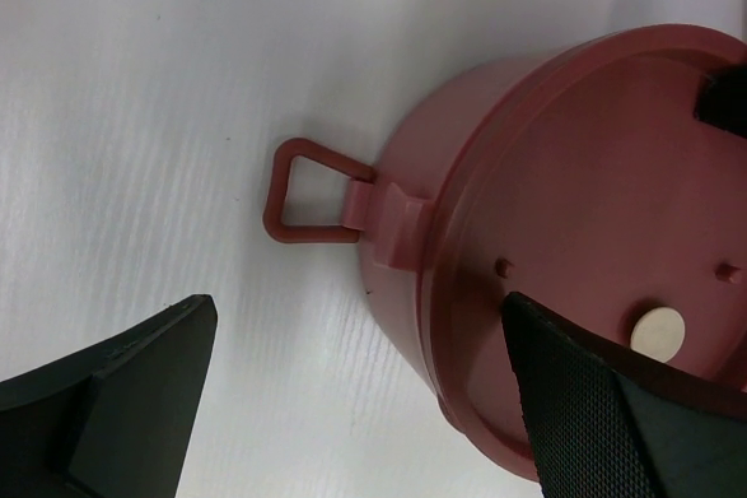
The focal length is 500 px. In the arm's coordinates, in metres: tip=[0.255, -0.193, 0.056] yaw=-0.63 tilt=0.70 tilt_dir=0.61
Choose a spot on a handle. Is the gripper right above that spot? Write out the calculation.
Handle: at (297, 147)
Going straight down, the gripper lands at: (321, 266)
Error right in the image ≈ -0.009 m
Error up in the image ≈ 0.047 m
Image right, in the arm's axes = (cos(yaw), sin(yaw)) = (cos(-0.63), sin(-0.63)) = (0.808, -0.589)
Image up, in the arm's axes = (-sin(yaw), cos(yaw)) = (0.589, 0.808)
Move = error right · image right + error up · image up = -0.009 · (0.808, -0.589) + 0.047 · (0.589, 0.808) = (0.020, 0.043) m
Goal = tip + move = (0.255, -0.193) + (0.020, 0.043) = (0.275, -0.150) m
Length of the move = √(0.020² + 0.043²) = 0.047 m
Lined up (within 0.02 m)? 0.047 ≥ 0.02, so no
